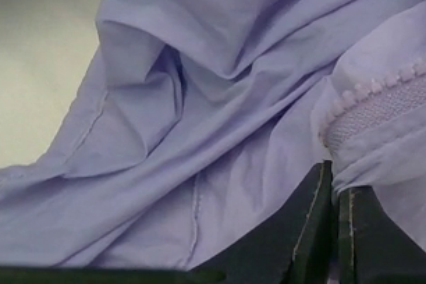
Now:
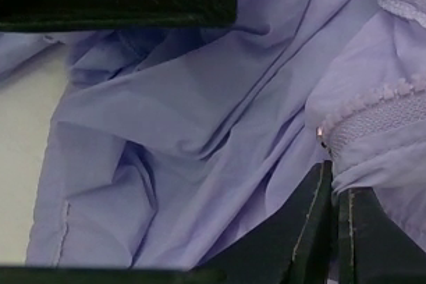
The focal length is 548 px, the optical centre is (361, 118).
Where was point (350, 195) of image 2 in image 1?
on the gripper
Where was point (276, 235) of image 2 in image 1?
on the gripper
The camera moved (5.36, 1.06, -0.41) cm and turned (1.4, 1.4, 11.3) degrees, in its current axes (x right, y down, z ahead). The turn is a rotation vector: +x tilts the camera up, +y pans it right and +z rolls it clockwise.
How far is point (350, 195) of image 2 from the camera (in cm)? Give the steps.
Same point in image 1: it moves with the camera, so can't triangulate
Depth by eye ≈ 12.0 cm
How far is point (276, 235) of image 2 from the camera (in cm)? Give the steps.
Same point in image 1: it moves with the camera, so can't triangulate
Depth by eye ≈ 9.6 cm
